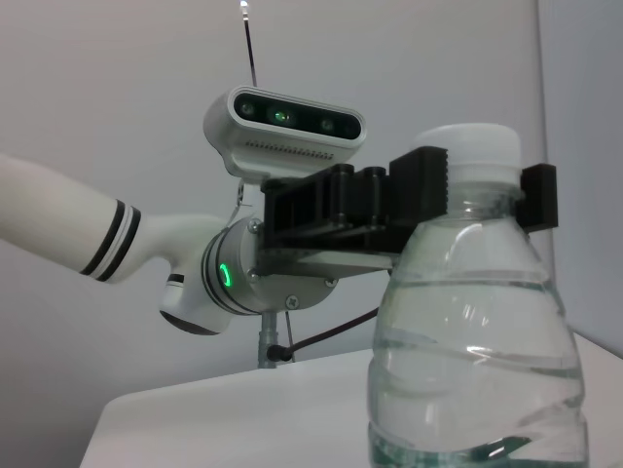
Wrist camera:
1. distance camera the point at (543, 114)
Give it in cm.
Depth: 76.7cm.
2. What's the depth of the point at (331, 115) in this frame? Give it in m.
0.296m from the camera.
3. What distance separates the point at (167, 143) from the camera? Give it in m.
Around 0.715m.
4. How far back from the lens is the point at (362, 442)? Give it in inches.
Depth: 22.5in.
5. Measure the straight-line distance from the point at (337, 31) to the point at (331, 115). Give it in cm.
It comes to 46.6cm.
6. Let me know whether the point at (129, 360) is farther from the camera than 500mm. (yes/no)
Yes
